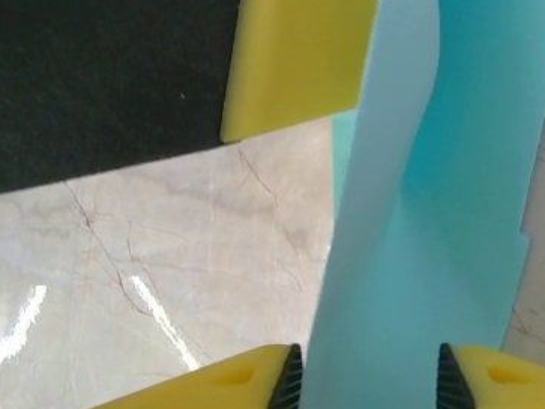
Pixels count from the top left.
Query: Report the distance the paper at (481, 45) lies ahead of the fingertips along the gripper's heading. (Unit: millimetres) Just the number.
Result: 37
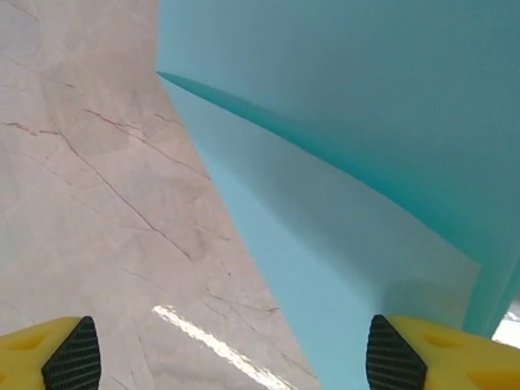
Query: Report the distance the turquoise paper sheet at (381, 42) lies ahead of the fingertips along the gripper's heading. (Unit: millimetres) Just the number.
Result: 32
